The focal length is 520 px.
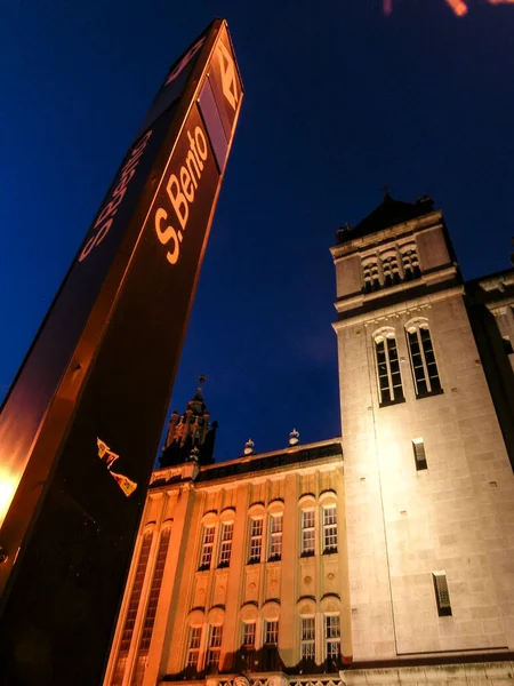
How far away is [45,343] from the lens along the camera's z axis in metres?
5.32

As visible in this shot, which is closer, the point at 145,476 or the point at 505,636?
the point at 145,476

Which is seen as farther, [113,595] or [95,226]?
[95,226]

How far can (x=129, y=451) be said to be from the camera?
15.1ft

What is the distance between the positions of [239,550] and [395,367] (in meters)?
11.4

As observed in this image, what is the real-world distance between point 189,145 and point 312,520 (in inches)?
779

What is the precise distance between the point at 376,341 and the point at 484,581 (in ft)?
41.7

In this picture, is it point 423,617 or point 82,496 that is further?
point 423,617

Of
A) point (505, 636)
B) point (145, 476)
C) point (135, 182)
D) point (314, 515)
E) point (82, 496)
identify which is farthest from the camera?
point (314, 515)

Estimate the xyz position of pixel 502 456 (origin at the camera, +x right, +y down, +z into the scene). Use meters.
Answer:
(9.41, 4.36, 19.97)

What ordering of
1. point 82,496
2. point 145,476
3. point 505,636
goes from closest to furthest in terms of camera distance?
point 82,496
point 145,476
point 505,636

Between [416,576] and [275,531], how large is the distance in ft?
23.4

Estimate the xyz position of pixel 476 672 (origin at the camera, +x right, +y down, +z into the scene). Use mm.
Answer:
(6766, 10140, 16000)

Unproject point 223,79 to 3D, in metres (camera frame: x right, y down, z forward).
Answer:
(-0.64, -5.01, 9.89)

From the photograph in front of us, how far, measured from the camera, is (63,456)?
12.7 feet

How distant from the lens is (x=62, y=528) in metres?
3.74

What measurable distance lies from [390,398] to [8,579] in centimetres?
2269

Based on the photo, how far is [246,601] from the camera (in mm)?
22000

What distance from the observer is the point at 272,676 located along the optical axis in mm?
18547

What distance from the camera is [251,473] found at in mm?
25750

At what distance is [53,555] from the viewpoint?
361cm

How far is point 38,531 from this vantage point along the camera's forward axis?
3543mm

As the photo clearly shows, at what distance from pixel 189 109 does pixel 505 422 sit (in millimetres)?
19023
